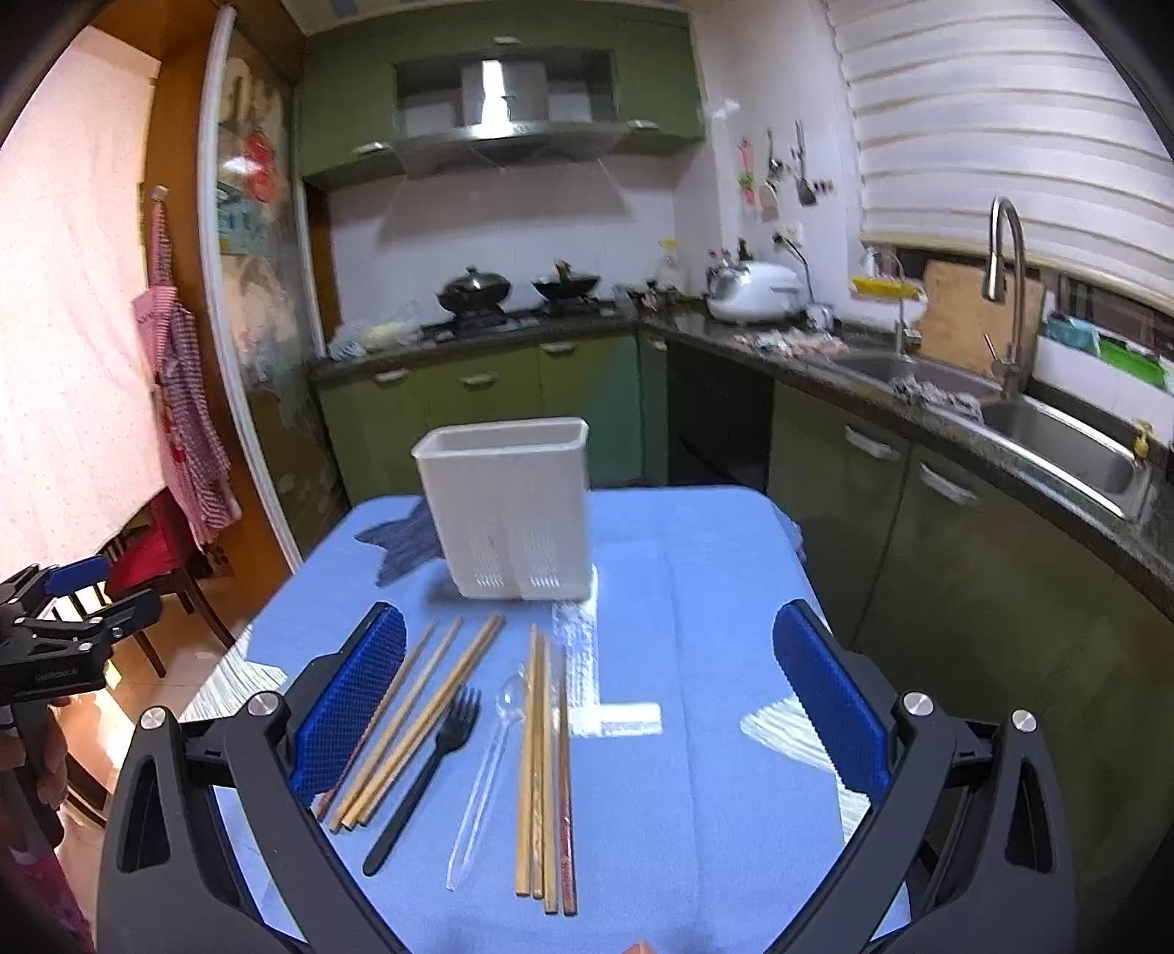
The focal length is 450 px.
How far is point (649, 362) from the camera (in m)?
1.65
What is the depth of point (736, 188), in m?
1.60
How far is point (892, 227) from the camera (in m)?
1.01
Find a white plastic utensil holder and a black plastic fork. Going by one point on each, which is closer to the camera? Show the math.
White plastic utensil holder: at (511, 507), depth: about 37.2 cm
Black plastic fork: at (426, 771), depth: about 25.7 cm
Comparison: 25.7 < 37.2
Answer: black plastic fork
